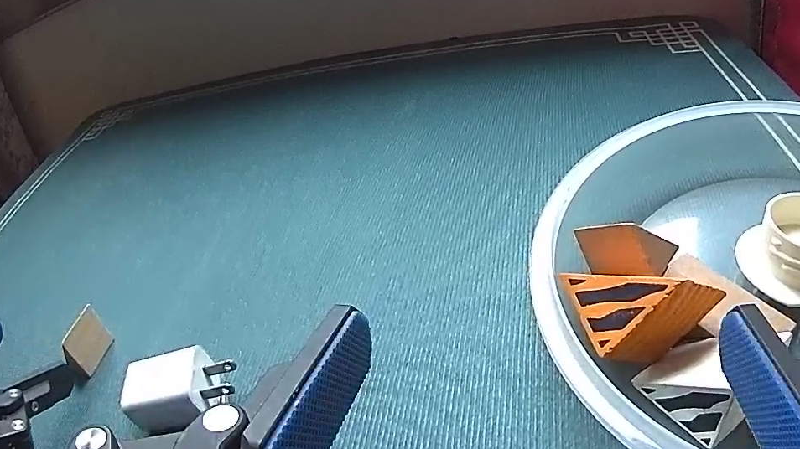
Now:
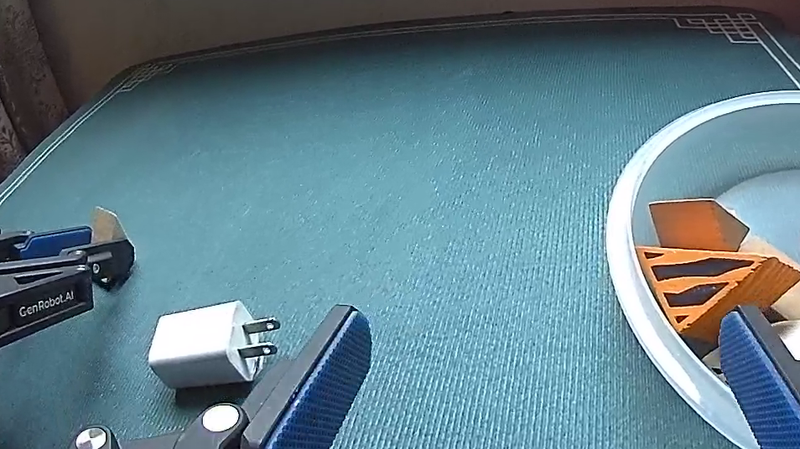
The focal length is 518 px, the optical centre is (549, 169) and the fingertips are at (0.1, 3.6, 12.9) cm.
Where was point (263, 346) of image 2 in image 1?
[222, 387]
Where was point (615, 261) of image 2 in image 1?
[538, 292]
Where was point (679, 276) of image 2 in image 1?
[600, 302]
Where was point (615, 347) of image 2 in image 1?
[548, 371]
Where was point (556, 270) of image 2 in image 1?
[491, 300]
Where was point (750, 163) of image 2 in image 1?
[688, 177]
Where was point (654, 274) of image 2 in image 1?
[578, 300]
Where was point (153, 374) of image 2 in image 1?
[127, 418]
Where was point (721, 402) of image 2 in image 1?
[641, 425]
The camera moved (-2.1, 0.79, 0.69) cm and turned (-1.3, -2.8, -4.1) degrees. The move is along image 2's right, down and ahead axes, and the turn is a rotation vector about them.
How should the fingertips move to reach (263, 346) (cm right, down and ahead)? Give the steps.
Same point in image 1: (222, 387)
Lens distortion: too large to triangulate
Depth by eye ≈ 16.8 cm
Right of the camera ≈ -11.0 cm
Down from the camera ≈ 6.8 cm
From the fingertips = (right, down, depth) - fingertips = (-11.0, 6.8, 16.8) - (0.1, 3.6, 12.9) = (-11.1, 3.2, 3.9) cm
If I closed now, would that point be between the fingertips? no
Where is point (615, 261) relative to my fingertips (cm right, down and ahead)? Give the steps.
Same point in image 1: (538, 292)
Lens distortion: small
Without the rotation = (538, 292) rotated by (1.3, 2.8, 4.1) degrees = (555, 279)
Disparity in x = 555 - 615 = -60 px
Pixels from centre = 555 - 549 = 6 px
Depth = (focal length · move right - pixels from centre · move ahead) / disparity = (518 · (-2.1) - 6 · 0.69) / (-60) = (-1087.8 - 4.14) / (-60) = -1091.94 / (-60) = 18.2 cm
Right of the camera = (x - centre x) · depth / focal length = (615 - 549) · 18.2 / 518 = 2.3 cm
Down from the camera = (y - centre y) · depth / focal length = (261 - 169) · 18.2 / 518 = 3.2 cm
From the fingertips = (right, down, depth) - fingertips = (2.3, 3.2, 18.2) - (0.1, 3.6, 12.9) = (2.2, -0.4, 5.3) cm
If I closed now, would that point be between the fingertips? no
